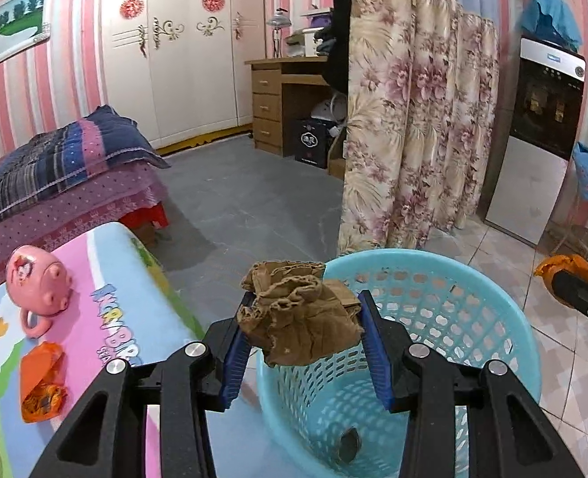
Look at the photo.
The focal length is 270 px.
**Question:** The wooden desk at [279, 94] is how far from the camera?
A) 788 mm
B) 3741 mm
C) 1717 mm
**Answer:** C

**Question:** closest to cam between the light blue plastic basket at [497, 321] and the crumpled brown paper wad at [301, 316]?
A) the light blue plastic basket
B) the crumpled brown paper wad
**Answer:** B

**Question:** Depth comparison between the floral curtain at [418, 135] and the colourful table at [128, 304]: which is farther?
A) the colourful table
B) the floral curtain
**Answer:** B

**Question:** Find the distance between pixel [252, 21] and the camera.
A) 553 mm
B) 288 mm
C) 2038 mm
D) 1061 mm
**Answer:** C

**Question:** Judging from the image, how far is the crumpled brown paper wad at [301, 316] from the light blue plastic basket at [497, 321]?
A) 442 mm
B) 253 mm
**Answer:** B

